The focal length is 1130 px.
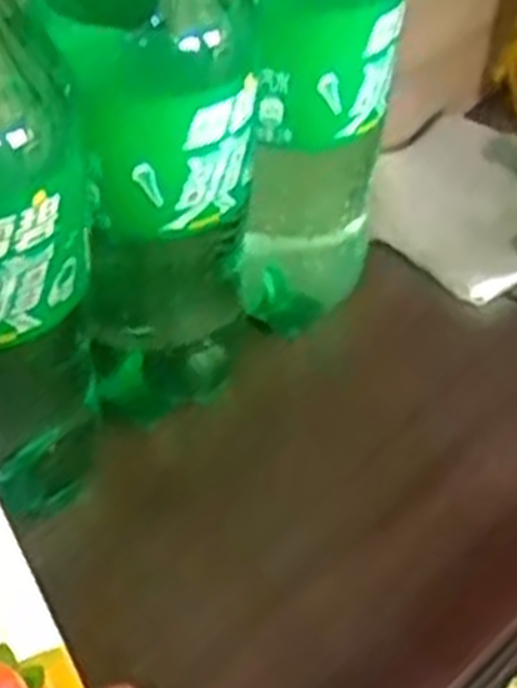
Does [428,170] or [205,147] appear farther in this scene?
[428,170]

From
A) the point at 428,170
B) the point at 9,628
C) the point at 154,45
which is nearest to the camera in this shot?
the point at 9,628

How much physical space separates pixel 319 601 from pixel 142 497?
11.2cm

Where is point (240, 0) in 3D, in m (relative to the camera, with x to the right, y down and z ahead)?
(-0.008, -0.150, 0.504)

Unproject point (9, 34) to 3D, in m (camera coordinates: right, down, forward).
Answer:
(-0.095, -0.118, 0.433)

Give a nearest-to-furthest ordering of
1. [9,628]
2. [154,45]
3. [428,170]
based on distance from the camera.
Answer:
[9,628], [154,45], [428,170]

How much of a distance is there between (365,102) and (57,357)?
207mm

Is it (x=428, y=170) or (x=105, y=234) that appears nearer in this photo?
(x=105, y=234)

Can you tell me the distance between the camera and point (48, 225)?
0.451m

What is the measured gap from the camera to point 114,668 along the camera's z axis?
562mm

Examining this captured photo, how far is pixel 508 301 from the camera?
0.737m

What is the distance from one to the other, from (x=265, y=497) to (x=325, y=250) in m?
0.149

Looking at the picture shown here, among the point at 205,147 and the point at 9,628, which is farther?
the point at 205,147

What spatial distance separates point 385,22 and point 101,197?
0.551 feet

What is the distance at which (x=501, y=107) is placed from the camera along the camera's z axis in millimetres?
910

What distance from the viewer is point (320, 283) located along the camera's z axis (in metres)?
0.682

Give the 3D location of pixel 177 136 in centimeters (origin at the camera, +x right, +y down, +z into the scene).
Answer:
(-3.6, -9.1, 50.2)

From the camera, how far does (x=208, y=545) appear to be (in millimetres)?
627

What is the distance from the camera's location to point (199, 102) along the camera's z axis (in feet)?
1.655

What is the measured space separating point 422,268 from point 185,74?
1.004 ft

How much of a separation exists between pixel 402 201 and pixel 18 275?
38.7cm

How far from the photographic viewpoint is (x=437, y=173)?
0.795m

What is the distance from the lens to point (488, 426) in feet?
2.102
